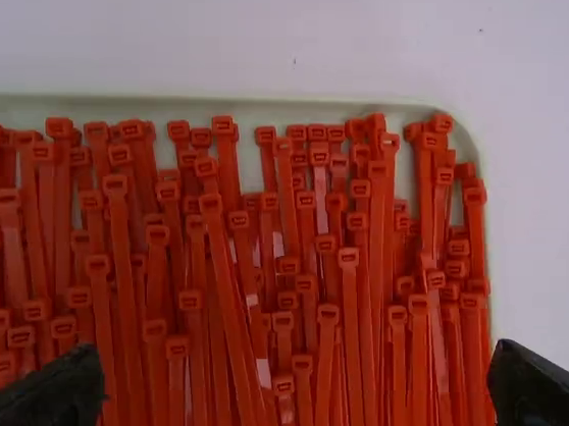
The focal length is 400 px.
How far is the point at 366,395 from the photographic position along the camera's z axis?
176mm

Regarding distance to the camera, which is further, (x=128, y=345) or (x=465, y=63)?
(x=465, y=63)

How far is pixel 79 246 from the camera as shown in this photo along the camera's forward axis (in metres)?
0.166

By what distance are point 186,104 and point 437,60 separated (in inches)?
5.31

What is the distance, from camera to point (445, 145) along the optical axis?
193 mm

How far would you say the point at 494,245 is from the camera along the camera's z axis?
0.682ft

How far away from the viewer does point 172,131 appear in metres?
0.178

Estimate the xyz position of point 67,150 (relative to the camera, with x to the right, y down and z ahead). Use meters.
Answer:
(-0.089, -0.026, 0.166)

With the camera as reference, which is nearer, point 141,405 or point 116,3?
point 141,405

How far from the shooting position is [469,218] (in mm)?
190

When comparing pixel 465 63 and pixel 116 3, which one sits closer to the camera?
pixel 116 3

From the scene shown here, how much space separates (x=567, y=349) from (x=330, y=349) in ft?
0.461

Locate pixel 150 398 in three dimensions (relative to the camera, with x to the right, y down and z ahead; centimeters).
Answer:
(-5.6, 7.8, 16.5)

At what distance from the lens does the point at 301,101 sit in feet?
0.603

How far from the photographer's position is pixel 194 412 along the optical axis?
16.5 centimetres

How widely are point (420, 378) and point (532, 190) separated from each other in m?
0.122

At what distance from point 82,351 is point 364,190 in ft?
0.416

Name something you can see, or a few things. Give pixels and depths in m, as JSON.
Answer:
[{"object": "flat pale tray", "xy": [214, 102], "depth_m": 0.181}]
